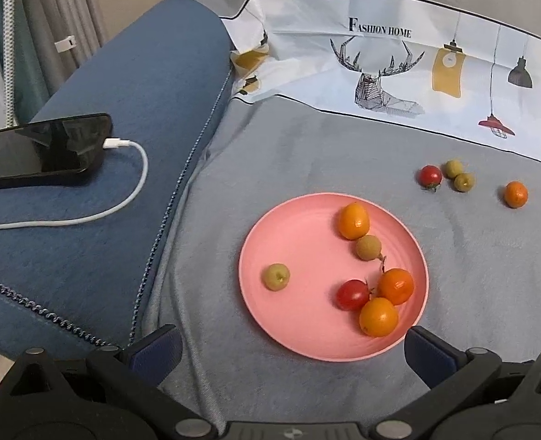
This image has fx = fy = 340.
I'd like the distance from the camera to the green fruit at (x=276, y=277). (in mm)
Maybe 336 millimeters.

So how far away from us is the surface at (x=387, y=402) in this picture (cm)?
Roughly 27.1 centimeters.

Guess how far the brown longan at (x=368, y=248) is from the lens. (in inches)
About 14.0 inches.

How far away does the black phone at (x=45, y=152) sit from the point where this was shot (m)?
Its depth is about 0.250 meters.

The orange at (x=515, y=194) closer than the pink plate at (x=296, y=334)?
No

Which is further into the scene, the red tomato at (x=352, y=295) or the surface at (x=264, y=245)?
The surface at (x=264, y=245) is deeper.

